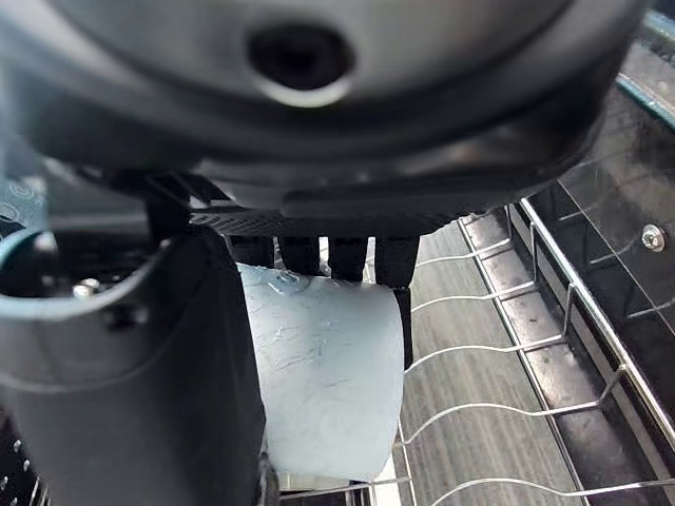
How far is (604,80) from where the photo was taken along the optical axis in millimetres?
49

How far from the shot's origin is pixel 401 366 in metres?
0.099

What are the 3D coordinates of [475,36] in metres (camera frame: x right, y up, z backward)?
(0.018, 0.029, -0.040)

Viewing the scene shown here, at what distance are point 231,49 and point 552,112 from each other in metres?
0.048

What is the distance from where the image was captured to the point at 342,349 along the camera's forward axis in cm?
9.8

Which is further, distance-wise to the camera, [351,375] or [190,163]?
[351,375]

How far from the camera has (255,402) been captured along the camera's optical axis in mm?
72

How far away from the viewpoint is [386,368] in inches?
3.85

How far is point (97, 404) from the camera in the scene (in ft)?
0.145

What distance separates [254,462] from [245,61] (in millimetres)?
78

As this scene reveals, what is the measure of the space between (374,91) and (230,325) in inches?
1.87

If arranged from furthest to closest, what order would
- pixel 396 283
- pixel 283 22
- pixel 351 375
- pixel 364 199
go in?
pixel 396 283 > pixel 351 375 > pixel 364 199 > pixel 283 22

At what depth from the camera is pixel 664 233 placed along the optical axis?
127mm

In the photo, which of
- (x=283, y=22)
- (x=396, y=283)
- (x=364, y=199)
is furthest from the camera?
(x=396, y=283)

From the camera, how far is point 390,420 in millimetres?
95

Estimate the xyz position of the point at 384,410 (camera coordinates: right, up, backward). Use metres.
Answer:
(0.014, -0.043, -0.095)

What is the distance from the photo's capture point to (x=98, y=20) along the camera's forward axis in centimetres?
3.7

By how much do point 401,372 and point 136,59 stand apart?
0.313 ft

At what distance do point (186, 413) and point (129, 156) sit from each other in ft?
0.135

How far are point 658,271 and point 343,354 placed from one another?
0.139 metres

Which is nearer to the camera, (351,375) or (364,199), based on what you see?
(364,199)

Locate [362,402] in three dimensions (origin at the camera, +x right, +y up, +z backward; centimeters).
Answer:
(0.8, -4.1, -9.4)

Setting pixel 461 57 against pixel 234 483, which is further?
pixel 234 483
